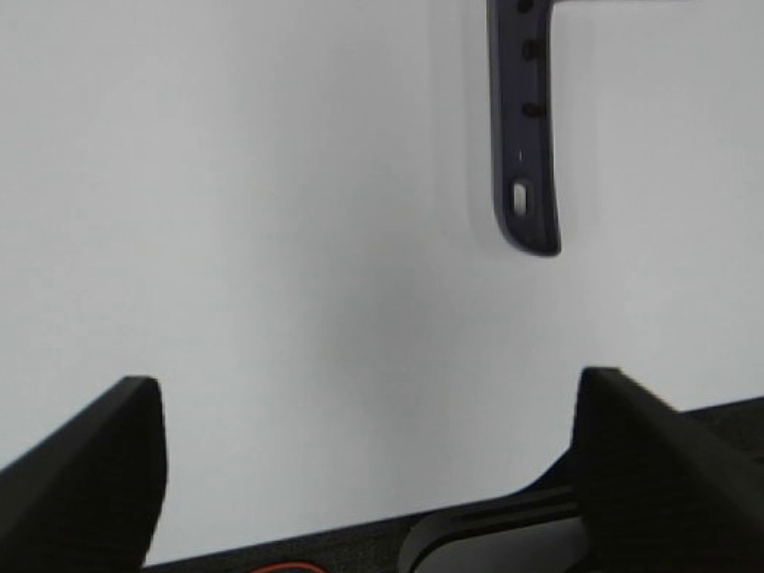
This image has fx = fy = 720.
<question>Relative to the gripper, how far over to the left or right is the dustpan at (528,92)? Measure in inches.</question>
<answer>right 3.6 in</answer>
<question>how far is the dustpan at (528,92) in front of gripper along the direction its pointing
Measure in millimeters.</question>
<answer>283 mm</answer>
